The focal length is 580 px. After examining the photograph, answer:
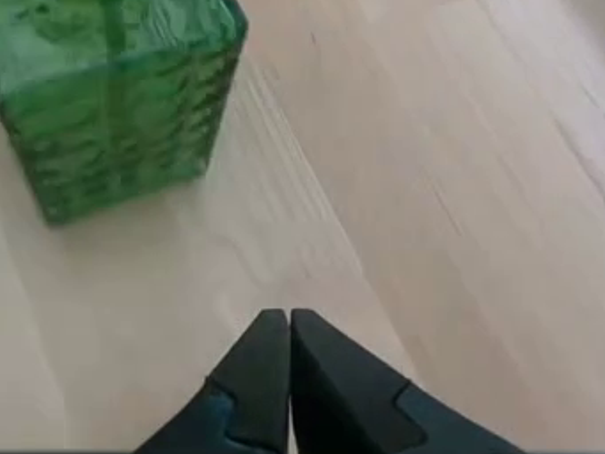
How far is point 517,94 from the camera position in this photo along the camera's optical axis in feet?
0.711

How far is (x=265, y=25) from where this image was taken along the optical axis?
7.78 inches

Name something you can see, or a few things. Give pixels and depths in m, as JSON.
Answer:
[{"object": "green vase", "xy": [82, 54], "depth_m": 0.099}]

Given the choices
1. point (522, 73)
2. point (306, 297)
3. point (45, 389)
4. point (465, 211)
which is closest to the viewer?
point (45, 389)

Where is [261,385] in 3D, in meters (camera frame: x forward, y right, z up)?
(0.072, -0.005, -0.020)

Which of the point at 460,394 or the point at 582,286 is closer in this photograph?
the point at 460,394

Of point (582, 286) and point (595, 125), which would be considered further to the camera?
point (595, 125)

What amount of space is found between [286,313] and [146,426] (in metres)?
0.050

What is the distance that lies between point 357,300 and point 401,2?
115mm

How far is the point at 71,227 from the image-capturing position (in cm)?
15.7

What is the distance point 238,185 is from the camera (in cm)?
17.5

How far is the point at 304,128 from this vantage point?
18.8cm

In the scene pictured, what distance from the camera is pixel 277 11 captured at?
0.201 meters

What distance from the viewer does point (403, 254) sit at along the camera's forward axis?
0.183 meters

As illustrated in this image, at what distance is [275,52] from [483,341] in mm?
115

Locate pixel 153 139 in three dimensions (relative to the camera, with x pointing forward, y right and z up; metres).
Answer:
(0.132, -0.035, 0.021)

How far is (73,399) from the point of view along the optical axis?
0.468 feet

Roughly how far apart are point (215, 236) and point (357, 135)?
0.060m
